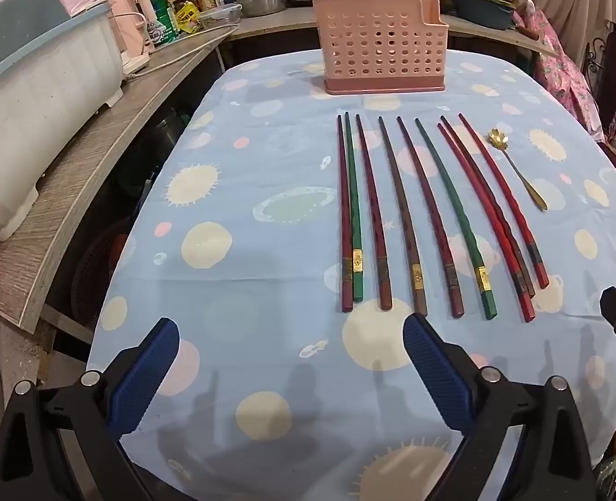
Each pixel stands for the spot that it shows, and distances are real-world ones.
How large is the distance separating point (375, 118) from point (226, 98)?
250 millimetres

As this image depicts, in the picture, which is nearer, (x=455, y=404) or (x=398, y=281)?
(x=455, y=404)

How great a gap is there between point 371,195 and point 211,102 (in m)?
0.328

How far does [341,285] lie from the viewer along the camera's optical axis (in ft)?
0.663

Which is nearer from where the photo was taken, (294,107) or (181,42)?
(294,107)

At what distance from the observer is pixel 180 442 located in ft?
0.476

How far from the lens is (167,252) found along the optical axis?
0.238m

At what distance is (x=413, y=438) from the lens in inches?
5.36

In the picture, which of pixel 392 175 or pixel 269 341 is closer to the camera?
pixel 269 341

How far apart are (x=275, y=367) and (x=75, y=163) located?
0.337 m

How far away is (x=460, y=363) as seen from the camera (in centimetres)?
7.7

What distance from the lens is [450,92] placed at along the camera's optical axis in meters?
0.334

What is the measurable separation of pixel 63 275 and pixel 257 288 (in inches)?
21.33

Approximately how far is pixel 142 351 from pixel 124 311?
0.167 m

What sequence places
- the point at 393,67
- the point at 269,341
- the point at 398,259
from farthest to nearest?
the point at 393,67
the point at 398,259
the point at 269,341

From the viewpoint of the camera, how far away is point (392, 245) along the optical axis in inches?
8.39

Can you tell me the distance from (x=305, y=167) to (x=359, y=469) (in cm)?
26.0

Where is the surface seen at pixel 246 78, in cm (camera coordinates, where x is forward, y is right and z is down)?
(43.9, -10.9, -31.5)

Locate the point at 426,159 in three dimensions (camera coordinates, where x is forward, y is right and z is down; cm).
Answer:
(26.0, 12.3, -9.1)

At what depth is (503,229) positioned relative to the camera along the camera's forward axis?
0.662 ft

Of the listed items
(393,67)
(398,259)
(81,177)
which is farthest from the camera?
(393,67)

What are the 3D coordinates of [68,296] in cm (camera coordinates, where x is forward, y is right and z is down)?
(44.3, -51.6, 11.0)

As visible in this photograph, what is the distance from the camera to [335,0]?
0.242 metres
